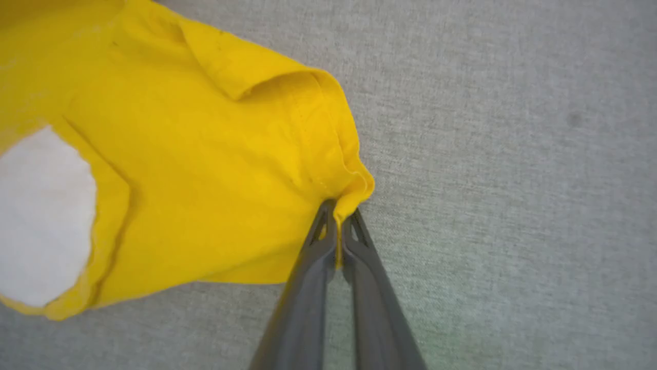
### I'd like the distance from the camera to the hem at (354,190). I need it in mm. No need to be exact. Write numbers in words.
Ninety-seven millimetres

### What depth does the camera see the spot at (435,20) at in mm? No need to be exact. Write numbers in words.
One hundred eighteen millimetres

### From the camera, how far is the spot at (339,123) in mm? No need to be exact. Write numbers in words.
One hundred five millimetres

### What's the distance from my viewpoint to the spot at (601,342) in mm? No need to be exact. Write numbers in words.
Ninety-one millimetres

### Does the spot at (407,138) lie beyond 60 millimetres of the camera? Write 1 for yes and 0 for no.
1

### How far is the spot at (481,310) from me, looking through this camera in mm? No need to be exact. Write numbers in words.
Ninety-four millimetres

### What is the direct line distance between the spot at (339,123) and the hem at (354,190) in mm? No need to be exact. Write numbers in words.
Thirty millimetres

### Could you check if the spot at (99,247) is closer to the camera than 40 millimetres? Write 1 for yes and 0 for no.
0

